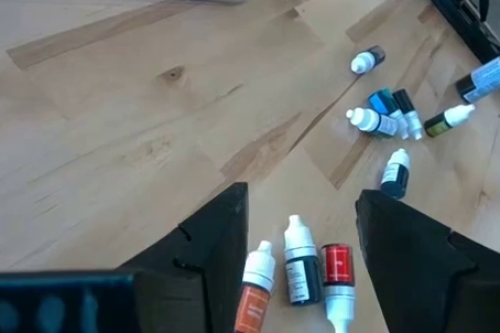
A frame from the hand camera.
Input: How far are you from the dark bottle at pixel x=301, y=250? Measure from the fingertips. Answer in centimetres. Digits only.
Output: 11.0
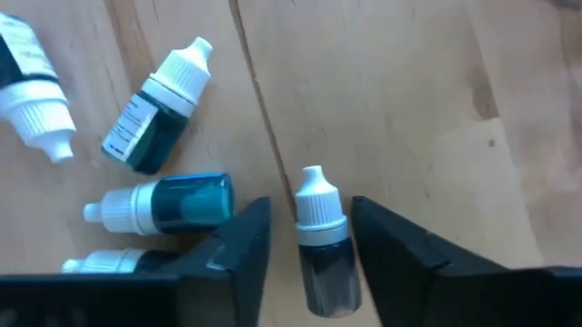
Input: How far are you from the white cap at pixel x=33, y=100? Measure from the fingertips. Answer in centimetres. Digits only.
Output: 9.9
